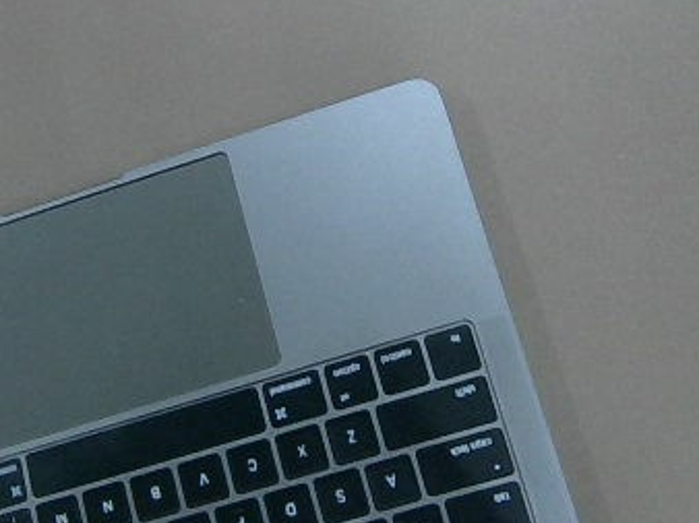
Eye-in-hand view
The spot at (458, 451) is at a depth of 34 centimeters.
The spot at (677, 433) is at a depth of 34 centimeters.
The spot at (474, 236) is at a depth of 35 centimeters.
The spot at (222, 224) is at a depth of 36 centimeters.
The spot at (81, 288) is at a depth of 37 centimeters.
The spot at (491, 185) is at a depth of 36 centimeters.
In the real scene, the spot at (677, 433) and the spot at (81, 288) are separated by 22 centimeters, point to point.
